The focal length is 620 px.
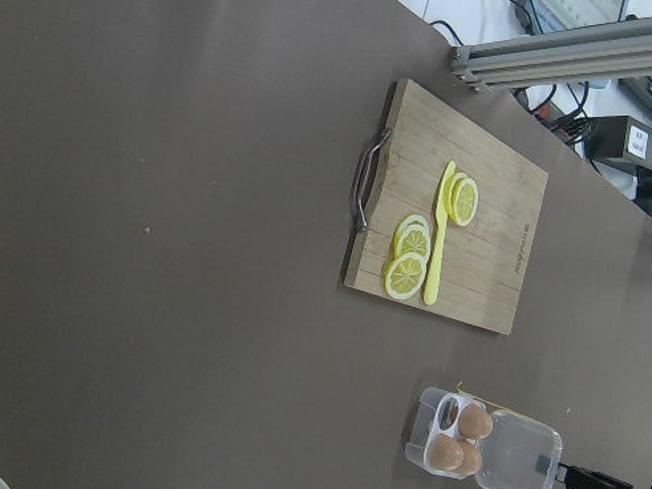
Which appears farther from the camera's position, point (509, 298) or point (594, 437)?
point (594, 437)

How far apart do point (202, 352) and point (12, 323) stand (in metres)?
0.17

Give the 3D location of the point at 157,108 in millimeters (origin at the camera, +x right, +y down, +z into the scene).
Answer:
(-139, -113, 503)

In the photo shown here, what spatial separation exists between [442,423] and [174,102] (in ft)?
1.66

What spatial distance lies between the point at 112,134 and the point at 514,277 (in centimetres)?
59.4

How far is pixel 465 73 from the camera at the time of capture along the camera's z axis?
0.74 m

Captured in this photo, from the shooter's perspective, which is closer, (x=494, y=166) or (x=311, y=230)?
(x=311, y=230)

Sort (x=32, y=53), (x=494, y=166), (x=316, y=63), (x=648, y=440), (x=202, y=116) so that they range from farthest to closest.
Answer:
(x=648, y=440), (x=494, y=166), (x=316, y=63), (x=202, y=116), (x=32, y=53)

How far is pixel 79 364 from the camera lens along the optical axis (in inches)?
19.03

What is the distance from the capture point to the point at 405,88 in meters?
0.68

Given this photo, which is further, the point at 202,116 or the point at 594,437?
the point at 594,437

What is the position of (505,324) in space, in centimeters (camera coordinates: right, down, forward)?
(24.6, 11.1, 86.8)

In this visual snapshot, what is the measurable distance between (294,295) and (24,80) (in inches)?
12.48

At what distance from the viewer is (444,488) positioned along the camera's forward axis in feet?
2.76

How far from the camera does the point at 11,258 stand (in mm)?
440

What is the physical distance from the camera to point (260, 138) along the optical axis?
1.890ft

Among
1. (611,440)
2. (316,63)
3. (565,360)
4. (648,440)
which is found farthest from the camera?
(648,440)

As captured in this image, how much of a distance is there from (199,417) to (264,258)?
0.16 m

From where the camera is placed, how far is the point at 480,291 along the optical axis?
817mm

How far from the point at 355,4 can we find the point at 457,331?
0.43 meters

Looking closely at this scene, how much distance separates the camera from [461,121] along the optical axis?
750 mm

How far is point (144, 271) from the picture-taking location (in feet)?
1.68

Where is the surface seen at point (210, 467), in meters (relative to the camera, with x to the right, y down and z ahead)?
(-0.109, 0.210, 0.581)
